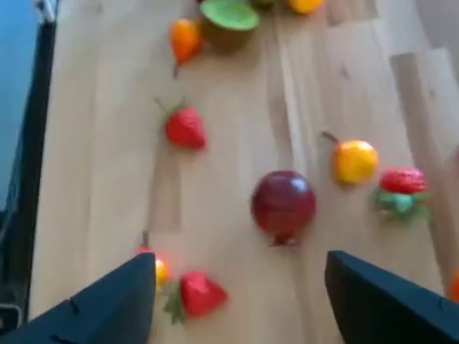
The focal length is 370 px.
**To reach the dark red fruit located at (282, 200), does the strawberry located at (198, 296) need to go left or right, judging by the image?
[A] right
[B] left**
A

**To get the dark red fruit located at (282, 200) onto the strawberry located at (198, 296), is the required image direction down or up?
[A] up
[B] down**
B

**Measured directly from the gripper's fingertips, is the halved kiwi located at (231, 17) more than 0.1 metres away?
[A] No
[B] Yes**
B

